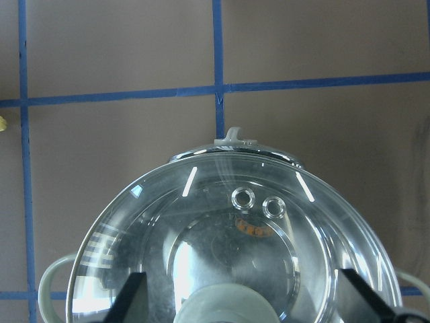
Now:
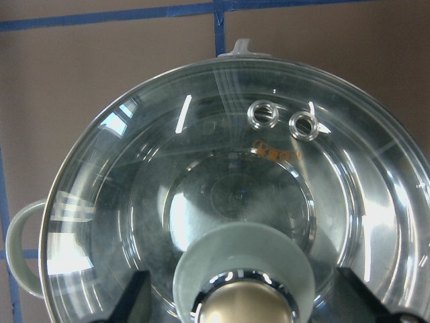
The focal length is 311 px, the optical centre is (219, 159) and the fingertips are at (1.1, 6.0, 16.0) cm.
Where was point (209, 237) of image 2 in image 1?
[198, 294]
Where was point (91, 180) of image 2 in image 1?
[114, 234]
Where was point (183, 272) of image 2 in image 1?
[180, 321]
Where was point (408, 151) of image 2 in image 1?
[360, 224]
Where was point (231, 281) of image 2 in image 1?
out of view
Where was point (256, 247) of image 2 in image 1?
[239, 305]
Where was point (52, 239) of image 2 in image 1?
[78, 282]
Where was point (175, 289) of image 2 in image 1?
out of view
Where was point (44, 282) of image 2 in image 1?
[69, 318]
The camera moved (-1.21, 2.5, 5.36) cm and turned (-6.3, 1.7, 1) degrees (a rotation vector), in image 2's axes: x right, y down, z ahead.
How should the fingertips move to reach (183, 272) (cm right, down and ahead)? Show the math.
In image 1: (180, 321)
Lens distortion: small
With the camera's turn undone = (180, 321) rotated by (6.3, -1.7, -1) degrees = (175, 281)
Shift in y = 281 − 272 = 9 px, too small to triangulate
Depth ≈ 14.9 cm
Right of the camera = (x − centre x) × depth ÷ focal length = (183 − 219) × 14.9 ÷ 311 = -1.7 cm
Down from the camera = (y − centre y) × depth ÷ focal length = (272 − 159) × 14.9 ÷ 311 = 5.4 cm
Offset = (right, down, depth) − fingertips = (-1.7, 5.4, 14.9) − (1.1, 6.0, 16.0) = (-2.8, -0.6, -1.1) cm
Between the fingers? maybe
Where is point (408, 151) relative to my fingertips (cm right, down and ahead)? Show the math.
In image 1: (360, 224)
Lens distortion: small
With the camera's turn undone = (360, 224) rotated by (6.3, -1.7, -1) degrees = (348, 186)
Shift in x = 348 − 408 = -60 px
Pixels from centre = 348 − 219 = 129 px
Depth = (focal length × move right − pixels from centre × move ahead) ÷ shift = (311 × (-1.21) − 129 × 5.36) ÷ (-60) = (-376.31 − 691.44) ÷ (-60) = -1067.75 ÷ (-60) = 17.8 cm
Right of the camera = (x − centre x) × depth ÷ focal length = (408 − 219) × 17.8 ÷ 311 = 10.8 cm
Down from the camera = (y − centre y) × depth ÷ focal length = (151 − 159) × 17.8 ÷ 311 = -0.5 cm
Offset = (right, down, depth) − fingertips = (10.8, -0.5, 17.8) − (1.1, 6.0, 16.0) = (9.7, -6.5, 1.8) cm
Between the fingers? no
